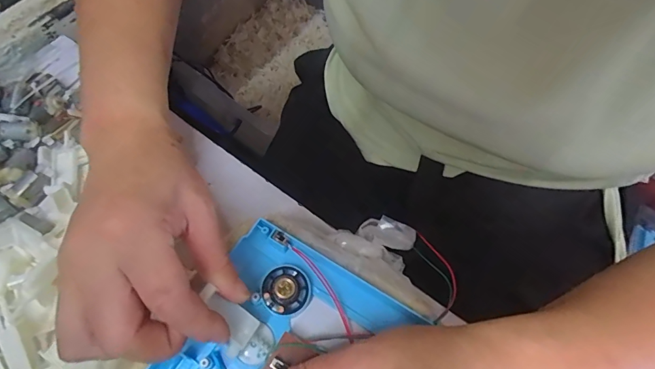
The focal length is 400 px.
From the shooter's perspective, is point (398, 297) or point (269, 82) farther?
point (269, 82)

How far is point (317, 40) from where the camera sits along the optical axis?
1.081 meters

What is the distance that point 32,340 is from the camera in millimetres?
248

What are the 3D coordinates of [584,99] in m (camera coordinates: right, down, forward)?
(0.131, -0.044, 0.214)

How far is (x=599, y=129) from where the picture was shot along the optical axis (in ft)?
0.741

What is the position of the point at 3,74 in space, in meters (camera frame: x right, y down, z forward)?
(-0.301, -0.102, 0.343)

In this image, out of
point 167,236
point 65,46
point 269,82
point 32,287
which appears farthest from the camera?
point 269,82

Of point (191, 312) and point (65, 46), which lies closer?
point (191, 312)

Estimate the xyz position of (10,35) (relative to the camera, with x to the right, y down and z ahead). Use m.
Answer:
(-0.306, -0.144, 0.356)

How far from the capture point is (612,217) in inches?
15.89

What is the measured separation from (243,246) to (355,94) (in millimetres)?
224

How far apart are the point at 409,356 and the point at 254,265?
11.2 cm

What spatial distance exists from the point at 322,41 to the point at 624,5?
0.963 meters

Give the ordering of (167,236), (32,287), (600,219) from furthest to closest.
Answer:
(600,219), (32,287), (167,236)

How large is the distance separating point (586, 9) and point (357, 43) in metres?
0.130

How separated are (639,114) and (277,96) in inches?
33.32

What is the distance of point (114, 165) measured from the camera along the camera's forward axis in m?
0.208

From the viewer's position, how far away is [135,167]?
0.203m

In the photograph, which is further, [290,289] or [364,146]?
[364,146]

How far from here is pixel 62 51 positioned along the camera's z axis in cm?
36.4

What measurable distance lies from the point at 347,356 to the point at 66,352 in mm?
131

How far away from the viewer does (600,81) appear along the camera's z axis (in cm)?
20.4

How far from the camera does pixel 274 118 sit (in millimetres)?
979
